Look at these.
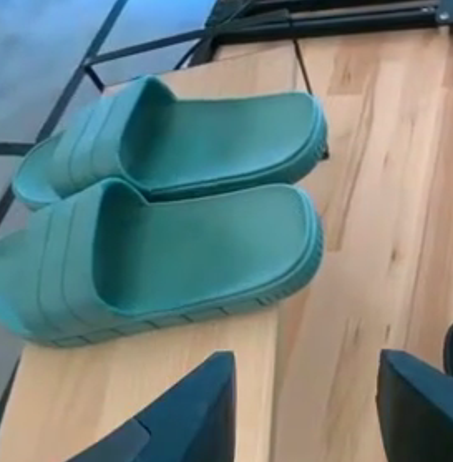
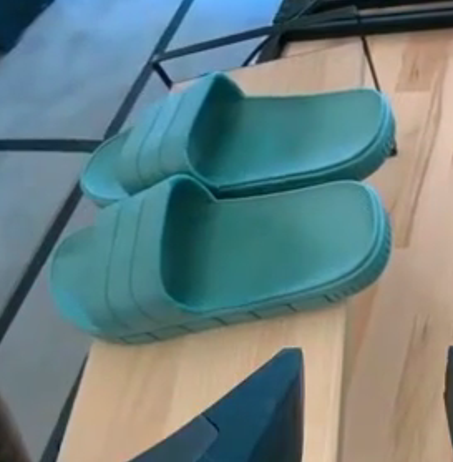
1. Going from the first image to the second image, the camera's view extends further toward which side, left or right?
left
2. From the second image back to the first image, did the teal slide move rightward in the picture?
no
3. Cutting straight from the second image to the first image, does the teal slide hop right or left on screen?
left
